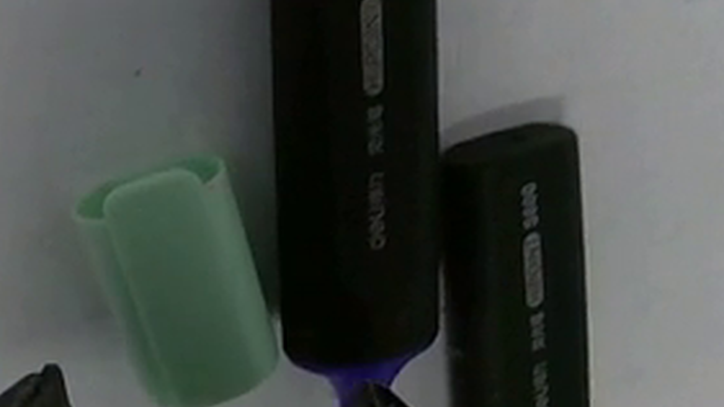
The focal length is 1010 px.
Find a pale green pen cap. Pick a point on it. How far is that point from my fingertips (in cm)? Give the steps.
Where the fingertips would meet: pixel (205, 402), depth ~ 14.9 cm
Pale green pen cap: pixel (161, 230), depth ~ 14.6 cm
Ahead = object depth - fingertip depth = 14.6 - 14.9 = -0.3 cm
Right of the fingertips ~ -0.6 cm
Down from the fingertips ~ -2.5 cm
Straight-line distance = sqrt(ahead**2 + right**2 + down**2) = sqrt((-0.3)**2 + (-0.6)**2 + (-2.5)**2) = 2.6 cm
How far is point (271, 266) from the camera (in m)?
0.170
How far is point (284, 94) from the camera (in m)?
0.150
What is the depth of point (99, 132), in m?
0.153
